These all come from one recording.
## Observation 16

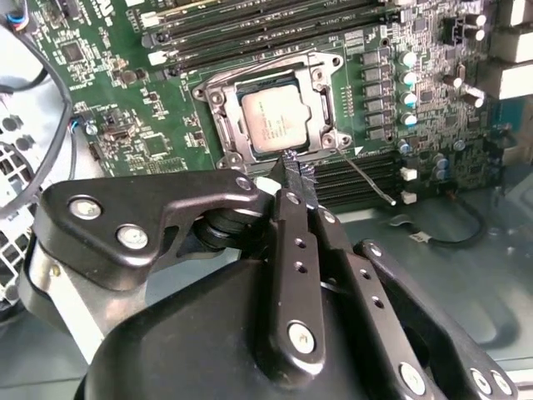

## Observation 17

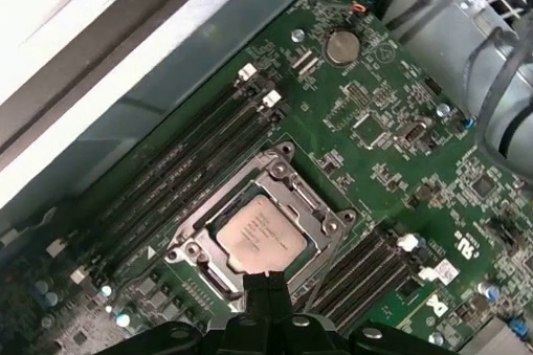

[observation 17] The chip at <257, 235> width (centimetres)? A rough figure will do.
4 cm
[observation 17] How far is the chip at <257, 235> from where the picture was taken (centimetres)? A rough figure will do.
24 cm
